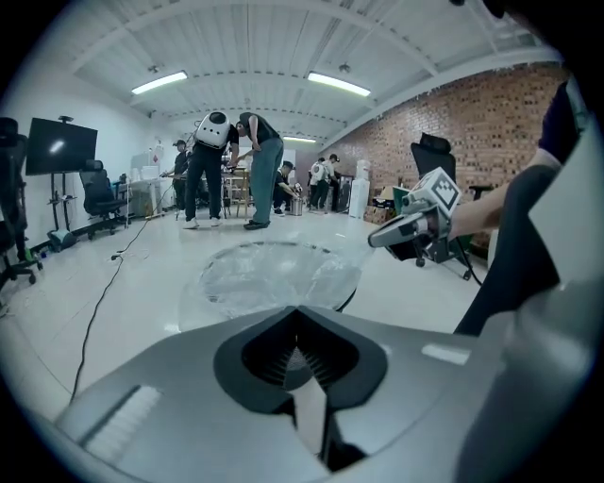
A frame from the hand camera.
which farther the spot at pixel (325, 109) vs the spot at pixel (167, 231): the spot at pixel (325, 109)
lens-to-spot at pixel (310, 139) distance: 4.6 metres
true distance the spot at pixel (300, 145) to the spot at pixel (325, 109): 1.8 metres
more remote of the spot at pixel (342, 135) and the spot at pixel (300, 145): the spot at pixel (300, 145)
